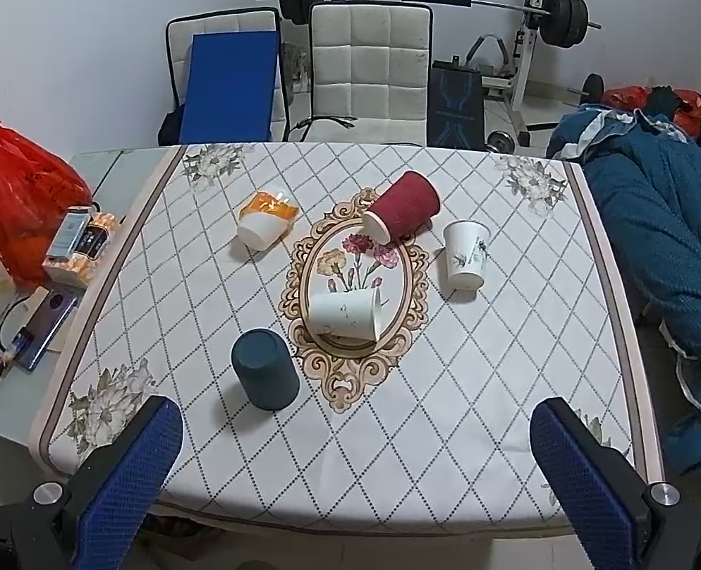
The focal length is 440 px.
i need the depth for the spot at <606, 99> -> 199.7 cm
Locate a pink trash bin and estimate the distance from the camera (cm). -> This image doesn't seem to have a pink trash bin in it.
Would you say the red cup lies more than 140 cm from where the camera is? -> no
Locate the orange-and-white cup with one point. -> <268, 220>
In this picture, how far from the camera is the dark teal cup? -> 45.4 cm
Does the spot at <228, 393> sit beyond the 40 cm mark from the camera? -> yes
